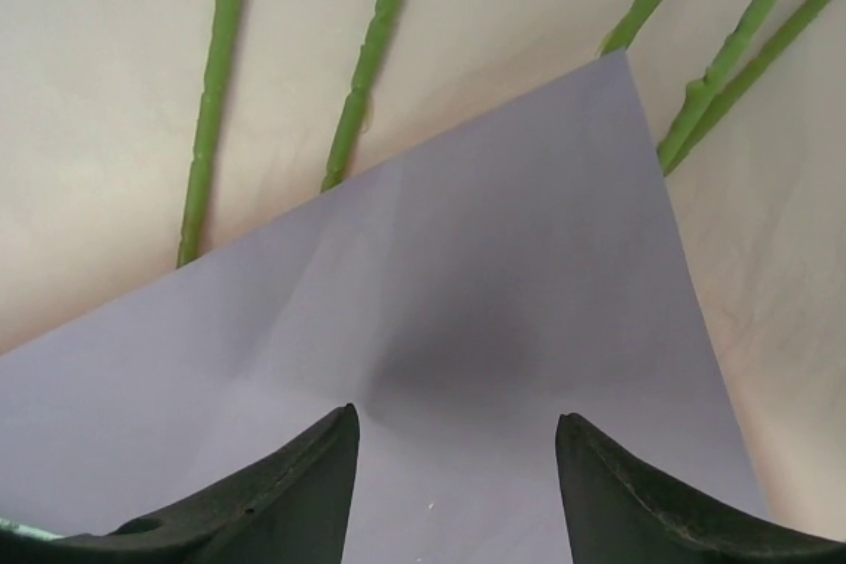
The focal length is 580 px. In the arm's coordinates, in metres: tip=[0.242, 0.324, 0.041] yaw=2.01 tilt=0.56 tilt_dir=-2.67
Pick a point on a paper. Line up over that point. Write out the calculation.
Paper: at (491, 285)
Spot straight below the gripper: (459, 387)
Offset right in the image ≈ 0.009 m
Offset up in the image ≈ 0.031 m
Image right, in the arm's axes = (cos(yaw), sin(yaw)) = (cos(2.01), sin(2.01)) = (-0.425, 0.905)
Image up, in the arm's axes = (-sin(yaw), cos(yaw)) = (-0.905, -0.425)
Move = offset right * image right + offset up * image up = 0.009 * (-0.425, 0.905) + 0.031 * (-0.905, -0.425) = (-0.032, -0.005) m
Target = tip + move = (0.242, 0.324) + (-0.032, -0.005) = (0.210, 0.319) m
Length of the move = sqrt((-0.032)^2 + (-0.005)^2) = 0.032 m
Lined up before moving (within 0.02 m)? 0.032 >= 0.02, so no
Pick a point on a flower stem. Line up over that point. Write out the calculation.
Flower stem: at (226, 22)
Spot straight below the gripper: (459, 387)
Offset right in the image ≈ -0.059 m
Offset up in the image ≈ 0.098 m
Image right, in the arm's axes = (cos(yaw), sin(yaw)) = (cos(2.01), sin(2.01)) = (-0.425, 0.905)
Image up, in the arm's axes = (-sin(yaw), cos(yaw)) = (-0.905, -0.425)
Move = offset right * image right + offset up * image up = -0.059 * (-0.425, 0.905) + 0.098 * (-0.905, -0.425) = (-0.064, -0.095) m
Target = tip + move = (0.242, 0.324) + (-0.064, -0.095) = (0.178, 0.229) m
Length of the move = sqrt((-0.064)^2 + (-0.095)^2) = 0.115 m
Lined up before moving (within 0.02 m)? 0.115 >= 0.02, so no
